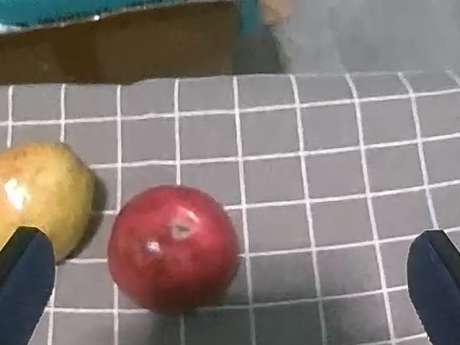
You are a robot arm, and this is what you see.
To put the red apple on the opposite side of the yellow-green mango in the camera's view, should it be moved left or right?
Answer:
left
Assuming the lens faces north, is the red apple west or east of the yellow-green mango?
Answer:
east
